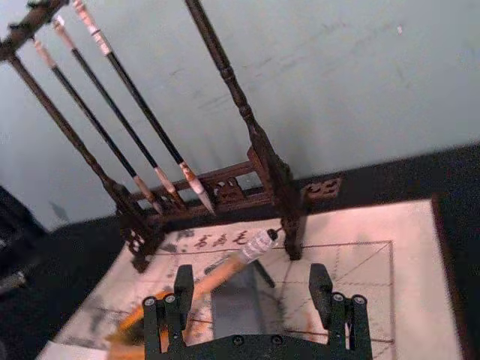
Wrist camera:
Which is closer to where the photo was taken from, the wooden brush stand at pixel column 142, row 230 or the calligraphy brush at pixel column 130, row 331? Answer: The calligraphy brush
